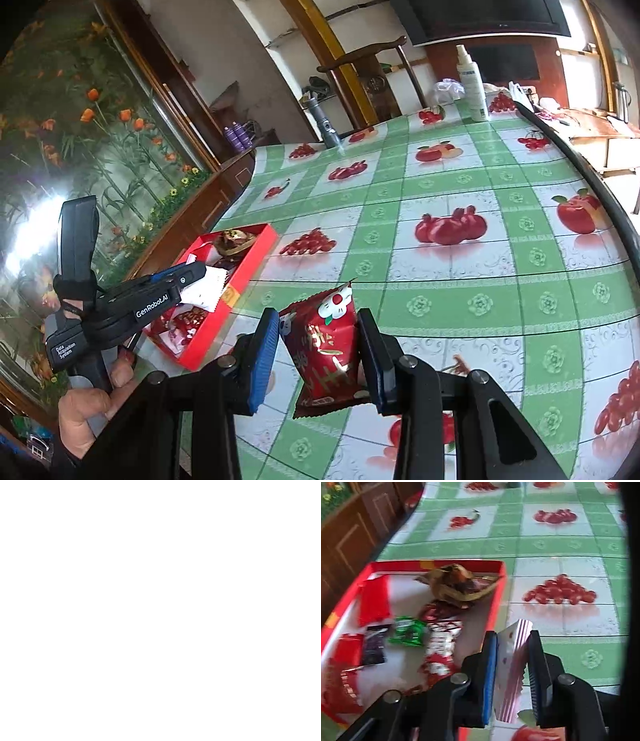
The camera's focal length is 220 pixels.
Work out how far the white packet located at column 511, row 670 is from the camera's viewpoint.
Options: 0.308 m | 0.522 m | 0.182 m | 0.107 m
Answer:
0.107 m
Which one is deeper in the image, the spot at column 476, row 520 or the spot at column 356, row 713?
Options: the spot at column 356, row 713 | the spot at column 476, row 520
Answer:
the spot at column 476, row 520
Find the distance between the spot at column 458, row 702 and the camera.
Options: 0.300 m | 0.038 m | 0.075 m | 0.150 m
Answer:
0.075 m
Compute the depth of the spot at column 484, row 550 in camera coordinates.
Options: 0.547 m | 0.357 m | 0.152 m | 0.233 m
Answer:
0.357 m
